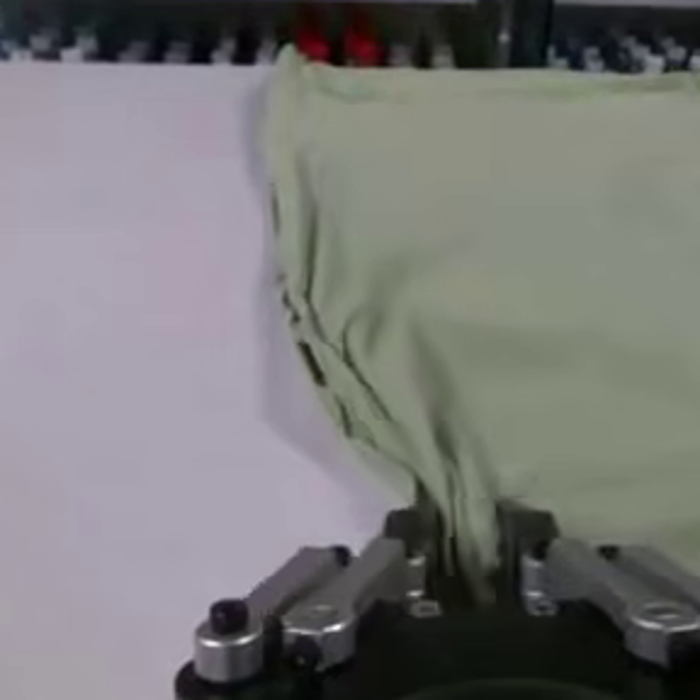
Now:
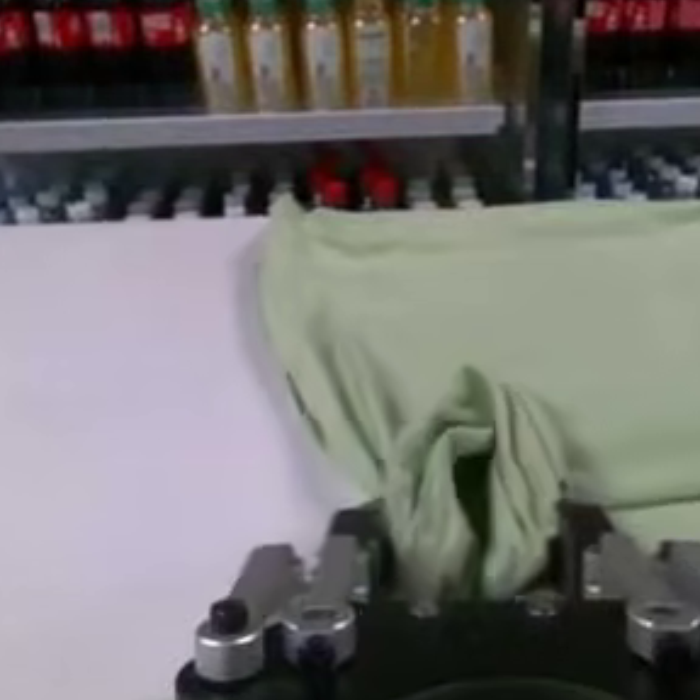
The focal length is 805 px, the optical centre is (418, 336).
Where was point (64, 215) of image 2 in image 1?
[58, 59]
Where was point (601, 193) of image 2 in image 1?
[574, 67]
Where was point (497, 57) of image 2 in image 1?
out of view
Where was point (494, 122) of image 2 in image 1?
out of view
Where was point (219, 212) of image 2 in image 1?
[211, 65]
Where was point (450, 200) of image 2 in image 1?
[431, 66]
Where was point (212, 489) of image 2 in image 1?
[228, 256]
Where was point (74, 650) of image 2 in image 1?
[143, 339]
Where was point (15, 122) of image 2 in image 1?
out of view
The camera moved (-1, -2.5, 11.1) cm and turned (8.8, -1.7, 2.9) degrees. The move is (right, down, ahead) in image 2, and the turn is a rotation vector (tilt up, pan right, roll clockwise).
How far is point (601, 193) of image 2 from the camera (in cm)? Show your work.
Match in image 1: (574, 67)
Lens distortion: small
With the camera's turn undone = (574, 67) rotated by (-8.8, 1.7, -2.9) degrees = (582, 190)
Shift in x = 582 − 601 = -19 px
Pixels from centre = 582 − 418 = 164 px
Depth = (focal length × move right − pixels from centre × move ahead) ÷ shift = (805 × (-1) − 164 × 11.1) ÷ (-19) = (-805 − 1820.4) ÷ (-19) = -2625.4 ÷ (-19) = 138.2 cm
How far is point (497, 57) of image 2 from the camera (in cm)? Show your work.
Match in image 1: out of view, so can't triangulate
Estimated depth ≈ 118.9 cm
